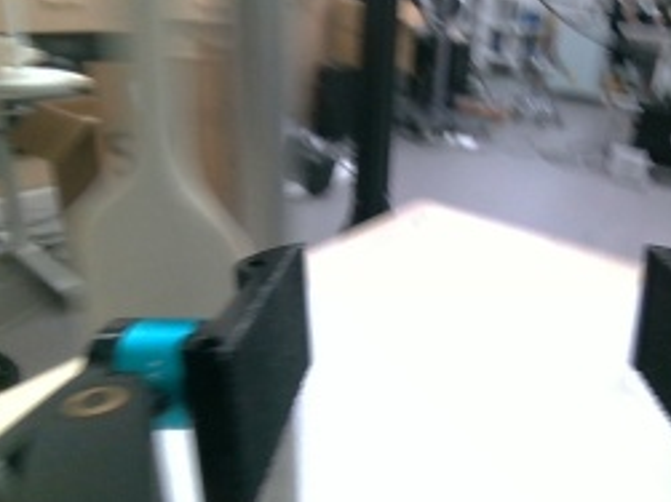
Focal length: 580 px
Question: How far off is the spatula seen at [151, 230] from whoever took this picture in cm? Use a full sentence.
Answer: The depth of the spatula seen at [151, 230] is 16.4 cm.

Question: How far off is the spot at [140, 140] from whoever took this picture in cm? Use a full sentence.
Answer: The depth of the spot at [140, 140] is 15.6 cm.

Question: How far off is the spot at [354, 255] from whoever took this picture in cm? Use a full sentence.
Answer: The depth of the spot at [354, 255] is 67.1 cm.

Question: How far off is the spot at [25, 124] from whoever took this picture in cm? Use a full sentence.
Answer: The depth of the spot at [25, 124] is 171.9 cm.

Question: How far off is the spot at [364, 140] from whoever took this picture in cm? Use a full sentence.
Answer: The depth of the spot at [364, 140] is 149.5 cm.

